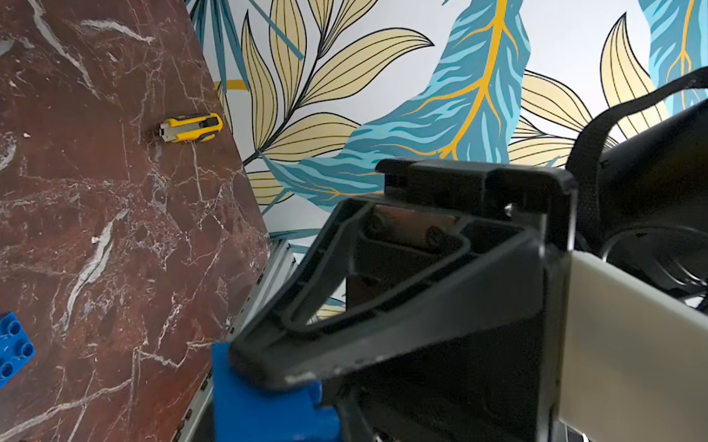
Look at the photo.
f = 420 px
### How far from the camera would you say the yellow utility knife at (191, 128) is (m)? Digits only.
0.524

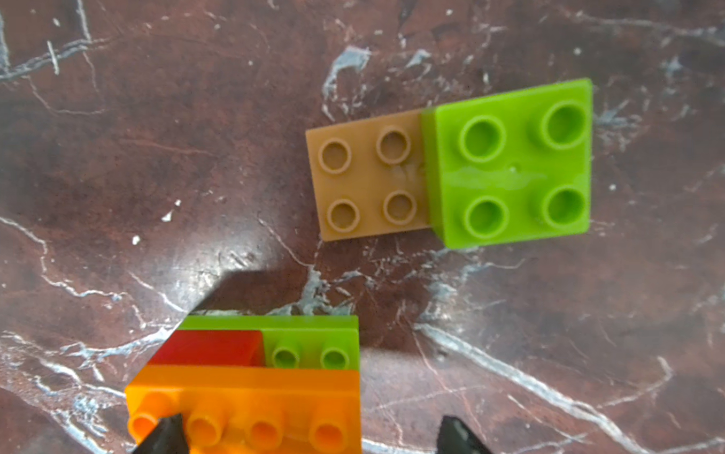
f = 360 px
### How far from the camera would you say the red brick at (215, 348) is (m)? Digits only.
0.106

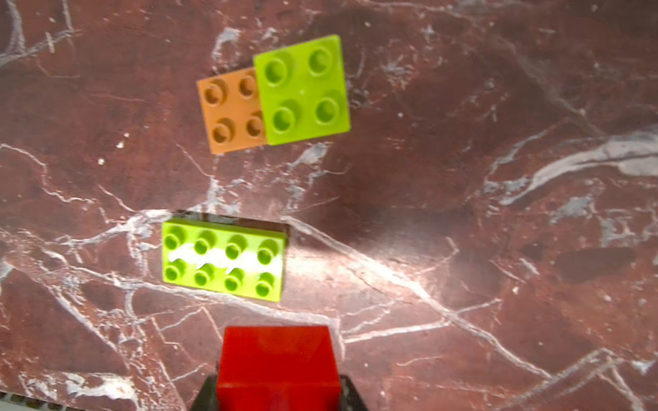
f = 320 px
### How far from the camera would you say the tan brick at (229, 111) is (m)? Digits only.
0.141

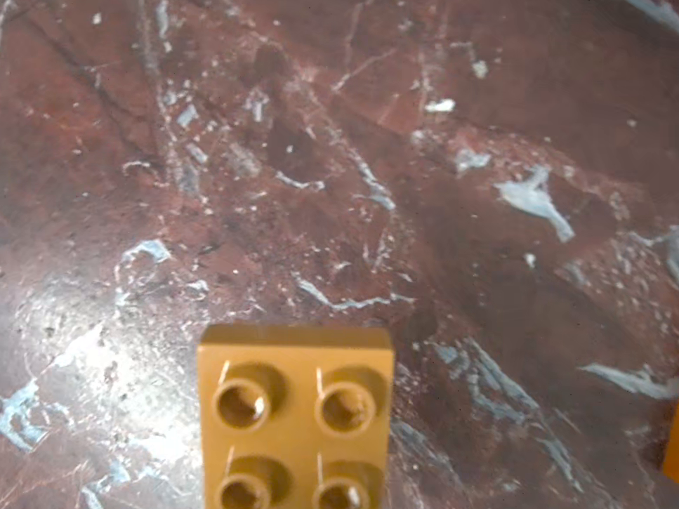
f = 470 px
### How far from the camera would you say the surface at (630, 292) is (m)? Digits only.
0.153

